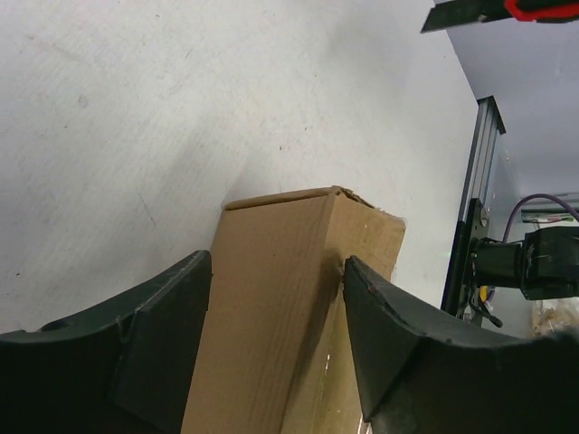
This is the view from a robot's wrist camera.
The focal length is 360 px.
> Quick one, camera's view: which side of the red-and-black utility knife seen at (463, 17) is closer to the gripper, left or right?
Left.
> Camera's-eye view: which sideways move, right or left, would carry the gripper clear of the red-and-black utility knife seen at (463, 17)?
Left.
